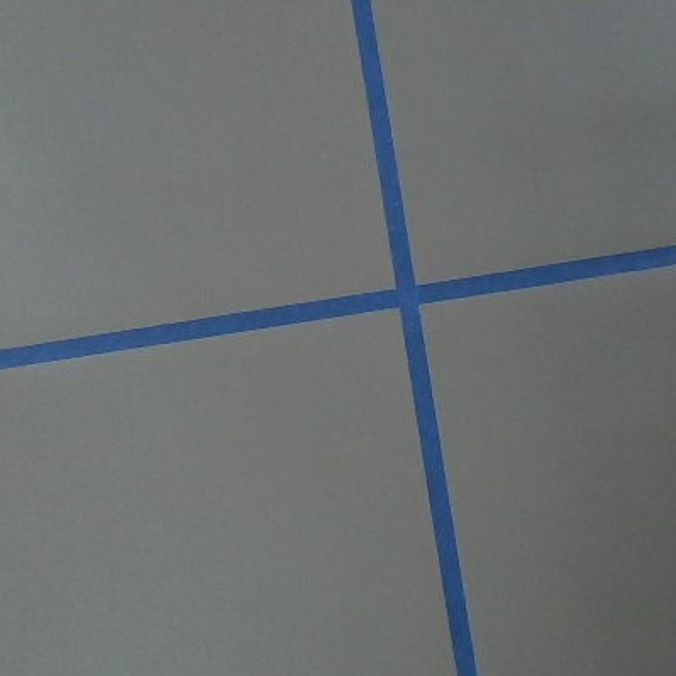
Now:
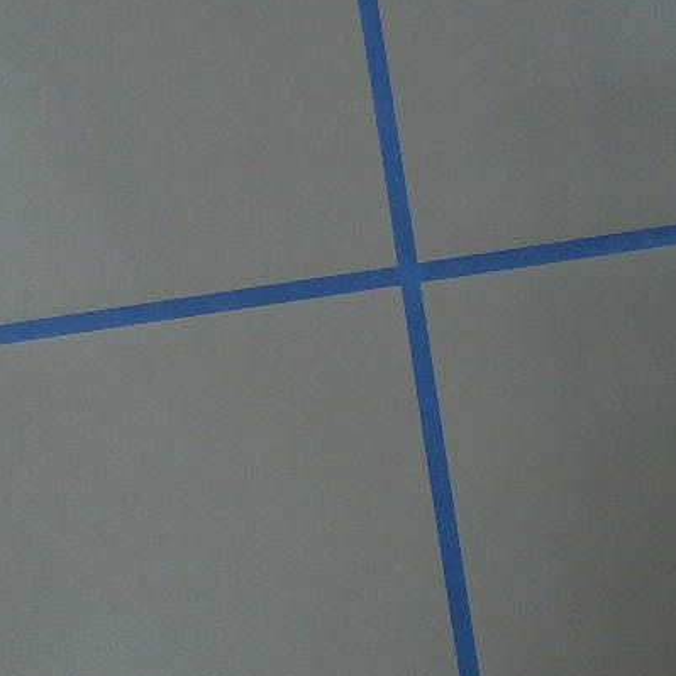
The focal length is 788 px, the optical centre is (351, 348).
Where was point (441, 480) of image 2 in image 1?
[440, 499]
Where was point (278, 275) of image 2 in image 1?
[279, 298]
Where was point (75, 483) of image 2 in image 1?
[80, 504]
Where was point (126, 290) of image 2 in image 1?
[129, 314]
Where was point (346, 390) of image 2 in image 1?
[346, 411]
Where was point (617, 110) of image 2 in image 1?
[611, 134]
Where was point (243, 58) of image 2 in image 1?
[242, 85]
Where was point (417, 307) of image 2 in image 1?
[415, 329]
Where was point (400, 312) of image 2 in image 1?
[399, 334]
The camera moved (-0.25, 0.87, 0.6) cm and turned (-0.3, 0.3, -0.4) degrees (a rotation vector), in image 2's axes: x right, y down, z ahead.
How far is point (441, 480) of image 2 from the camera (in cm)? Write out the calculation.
In image 1: (440, 499)
Lens distortion: small
With the camera's turn undone = (440, 499) rotated by (0.3, -0.3, 0.4) degrees = (435, 495)
Disparity in y = 495 − 480 = 15 px
Pixels from centre = 495 − 348 = 147 px
Depth = (focal length × move down − pixels from centre × move ahead) ÷ disparity = (788 × 0.87 − 147 × 0.6) ÷ 15 = (685.56 − 88.2) ÷ 15 = 597.36 ÷ 15 = 39.8 cm
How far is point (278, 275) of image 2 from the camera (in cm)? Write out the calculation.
In image 1: (279, 298)
Lens distortion: small
With the camera's turn undone = (279, 298) rotated by (0.3, -0.3, 0.4) degrees = (275, 293)
Disparity in y = 293 − 275 = 18 px
Pixels from centre = 293 − 348 = -55 px
Depth = (focal length × move down − pixels from centre × move ahead) ÷ disparity = (788 × 0.87 − (-55) × 0.6) ÷ 18 = (685.56 − (-33)) ÷ 18 = 718.56 ÷ 18 = 39.9 cm
